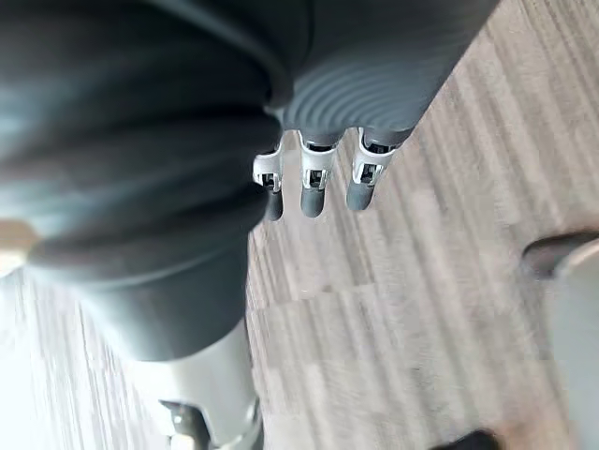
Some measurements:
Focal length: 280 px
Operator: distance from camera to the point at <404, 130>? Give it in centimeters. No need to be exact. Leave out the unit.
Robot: 12
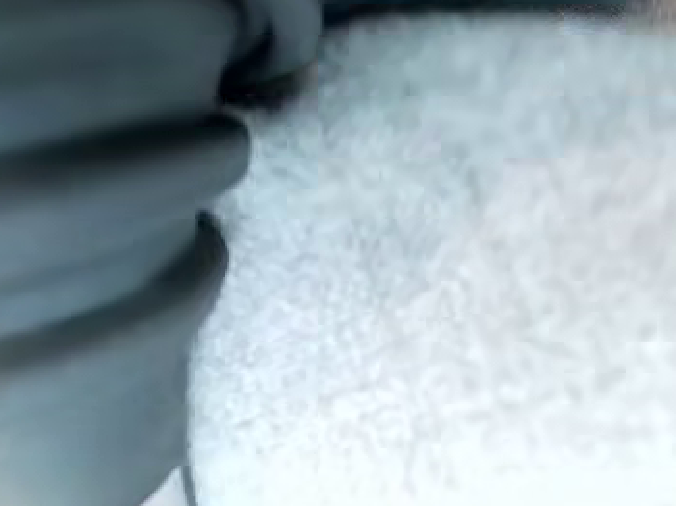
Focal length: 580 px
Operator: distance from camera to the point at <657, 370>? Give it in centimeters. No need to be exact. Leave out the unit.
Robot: 8
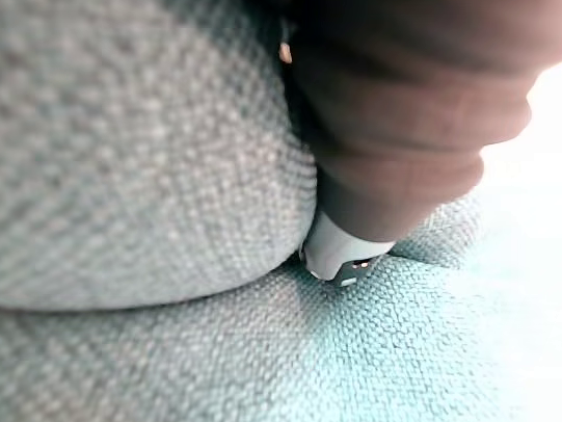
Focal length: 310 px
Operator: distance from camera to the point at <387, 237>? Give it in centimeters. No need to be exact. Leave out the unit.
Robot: 8
